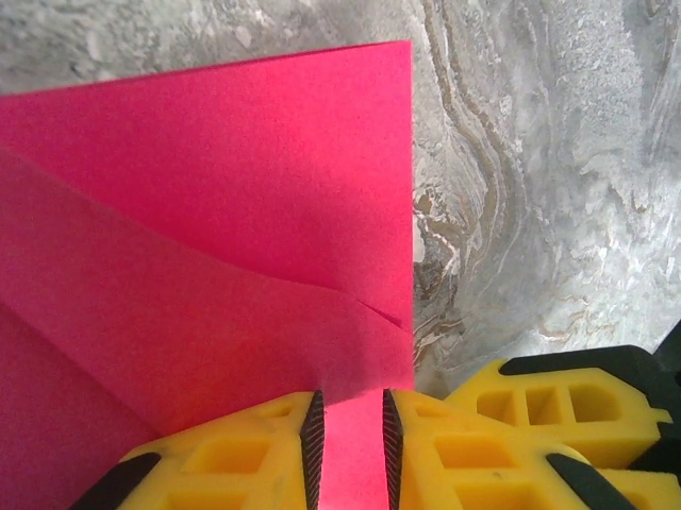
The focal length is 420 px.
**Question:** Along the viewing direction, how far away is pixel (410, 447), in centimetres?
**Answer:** 6.4 centimetres

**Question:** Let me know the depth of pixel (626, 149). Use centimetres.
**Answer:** 19.6 centimetres

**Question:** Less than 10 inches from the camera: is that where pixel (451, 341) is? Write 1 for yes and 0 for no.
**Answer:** 1

